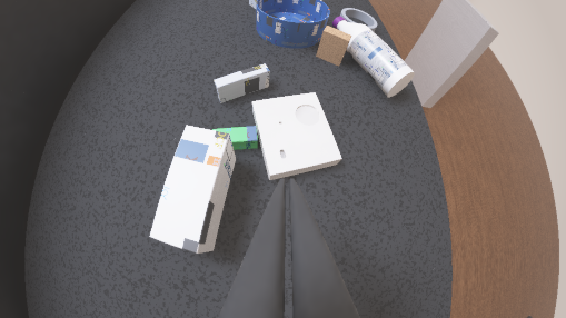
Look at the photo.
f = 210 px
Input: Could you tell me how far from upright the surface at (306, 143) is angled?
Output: ~90°
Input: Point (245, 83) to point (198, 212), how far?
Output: ~19.4 cm
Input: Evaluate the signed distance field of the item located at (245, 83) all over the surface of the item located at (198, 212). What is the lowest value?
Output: ~8.1 cm
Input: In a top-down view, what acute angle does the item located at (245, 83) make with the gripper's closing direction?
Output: ~27°
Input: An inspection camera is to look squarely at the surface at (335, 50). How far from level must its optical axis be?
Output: ~0°
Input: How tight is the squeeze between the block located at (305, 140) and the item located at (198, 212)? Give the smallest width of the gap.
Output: ~3.6 cm
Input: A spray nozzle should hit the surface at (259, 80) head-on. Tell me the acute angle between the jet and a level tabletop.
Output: ~1°
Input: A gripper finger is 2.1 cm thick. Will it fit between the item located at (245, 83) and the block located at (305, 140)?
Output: Yes
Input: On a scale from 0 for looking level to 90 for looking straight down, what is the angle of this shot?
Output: ~67°
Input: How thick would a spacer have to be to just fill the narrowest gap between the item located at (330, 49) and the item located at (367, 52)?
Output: ~0.8 cm
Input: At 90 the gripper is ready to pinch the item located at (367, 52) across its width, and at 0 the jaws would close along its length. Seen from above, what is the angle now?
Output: ~62°
